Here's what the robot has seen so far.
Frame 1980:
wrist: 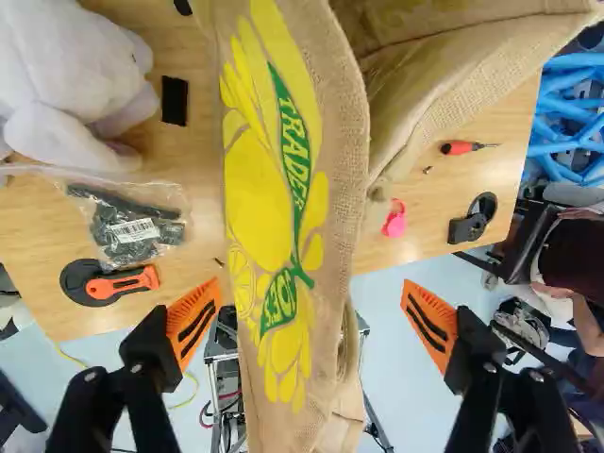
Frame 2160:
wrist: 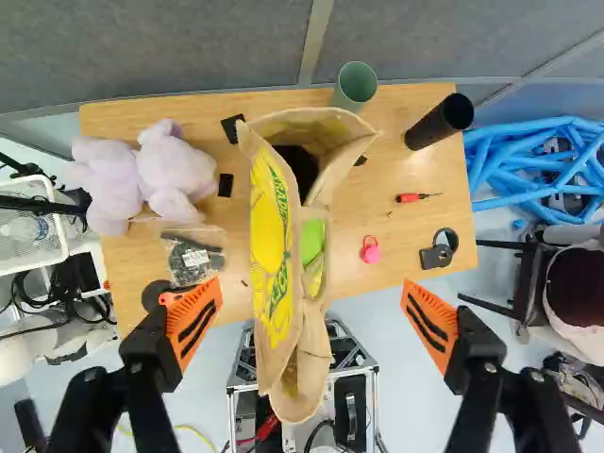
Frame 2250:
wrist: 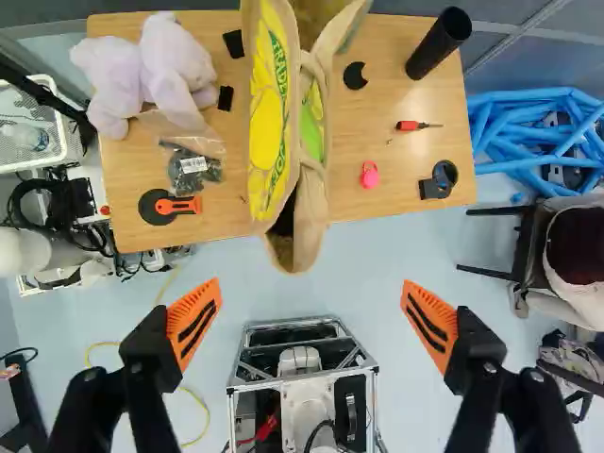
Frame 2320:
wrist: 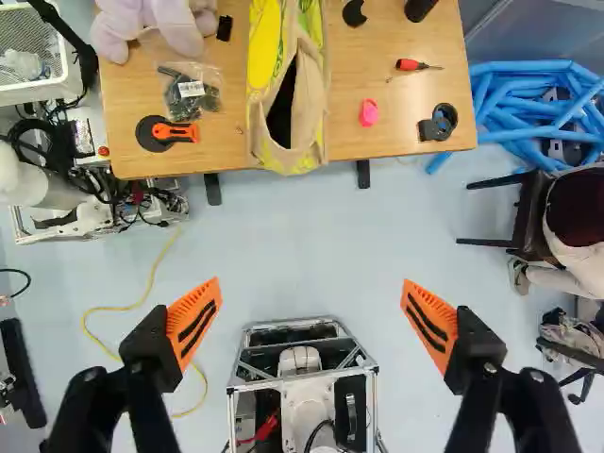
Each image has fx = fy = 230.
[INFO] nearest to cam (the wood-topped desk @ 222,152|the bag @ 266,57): The bag.
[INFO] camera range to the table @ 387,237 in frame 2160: 67.1 cm.
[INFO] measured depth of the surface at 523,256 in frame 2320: 147.2 cm.
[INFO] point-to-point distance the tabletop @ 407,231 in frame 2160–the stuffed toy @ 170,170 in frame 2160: 61.9 cm.
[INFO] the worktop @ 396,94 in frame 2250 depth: 66.9 cm.
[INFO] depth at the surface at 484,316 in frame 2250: 154.2 cm.
